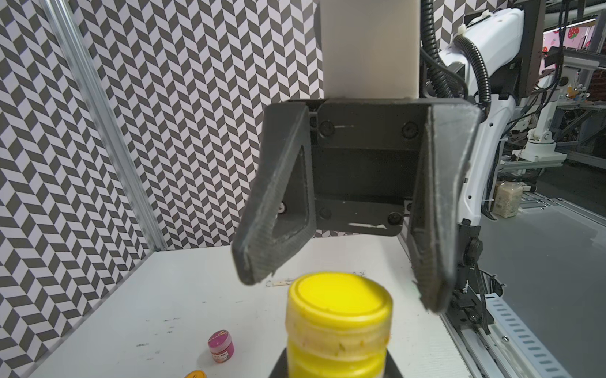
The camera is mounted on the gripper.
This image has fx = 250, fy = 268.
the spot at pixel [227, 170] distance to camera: 72.3 cm.
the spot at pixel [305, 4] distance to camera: 58.7 cm.
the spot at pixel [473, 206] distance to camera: 37.4 cm.
